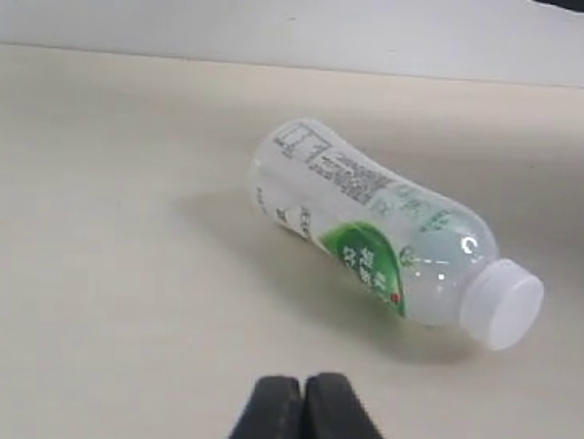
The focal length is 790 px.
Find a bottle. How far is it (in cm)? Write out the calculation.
Position in the image: (418, 247)
Endpoints: (362, 280), (429, 191)
Apparent size = sqrt((429 - 362)**2 + (280 - 191)**2) = 111 px
True size ~ 5.6 cm
Depth = focal length * true size / apparent size = 790 * 5.6 / 111 = 39.9 cm
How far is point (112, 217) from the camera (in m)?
0.50
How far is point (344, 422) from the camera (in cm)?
9.9
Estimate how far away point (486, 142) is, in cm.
59.6
